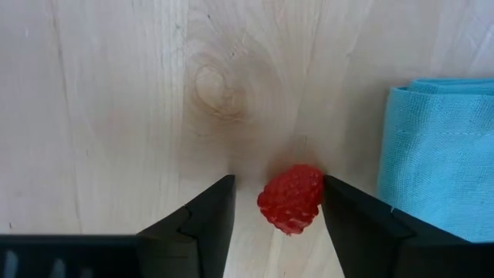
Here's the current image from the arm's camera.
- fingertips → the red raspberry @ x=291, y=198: 1.3 centimeters
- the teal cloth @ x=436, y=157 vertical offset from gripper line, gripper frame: Up by 1.9 centimeters
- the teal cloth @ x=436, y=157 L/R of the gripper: Right
